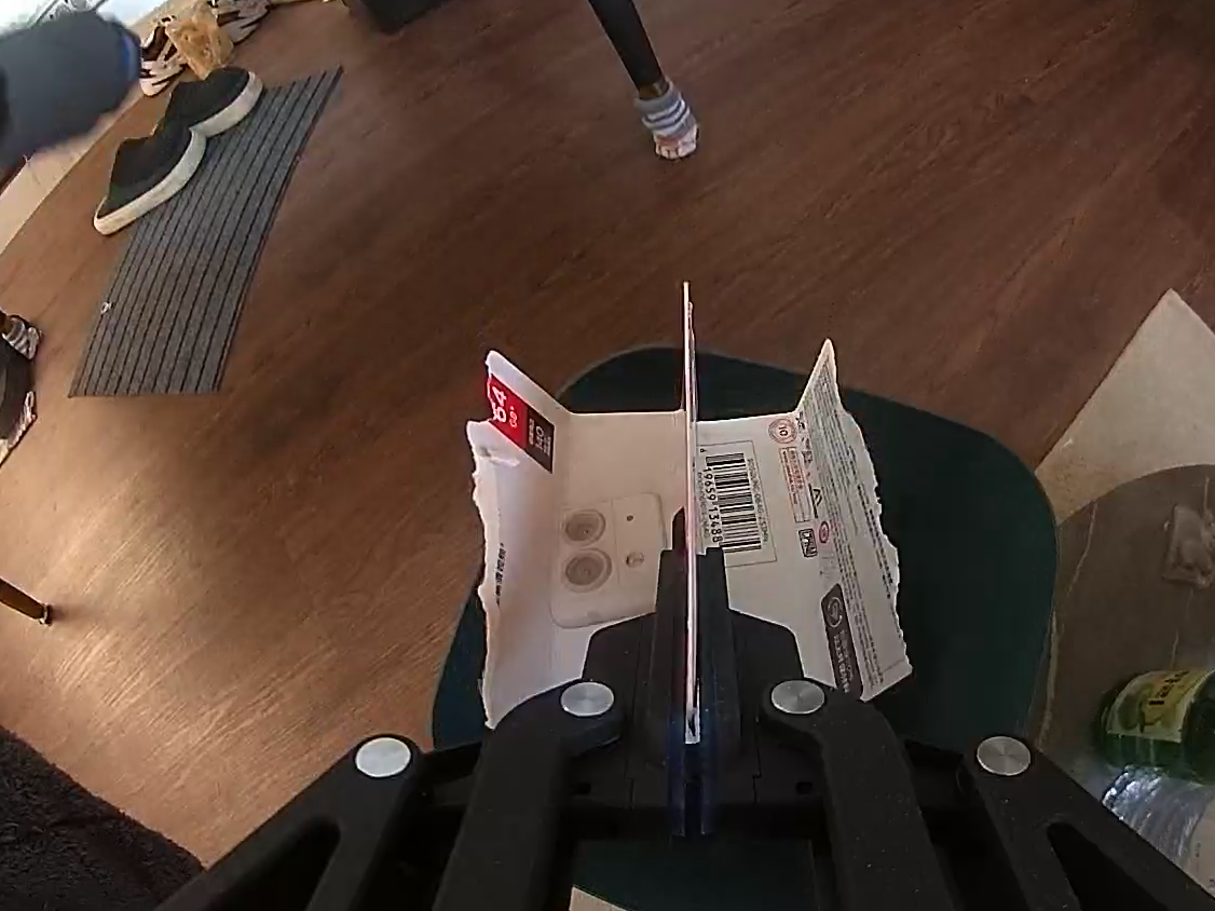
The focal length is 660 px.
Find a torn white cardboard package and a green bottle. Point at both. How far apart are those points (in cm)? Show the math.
Torn white cardboard package: pixel (581, 497), depth ≈ 13.7 cm
Green bottle: pixel (1204, 725), depth ≈ 21.7 cm
Gap in the image plane ≈ 30.6 cm
Depth gap = 21.7 - 13.7 = 8.0 cm
Total distance = sqrt(gap in the image plane^2 + depth gap^2) = sqrt(30.6^2 + 8.0^2) = 31.6 cm
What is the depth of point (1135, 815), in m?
0.271
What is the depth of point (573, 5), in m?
0.843
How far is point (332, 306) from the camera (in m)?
0.669
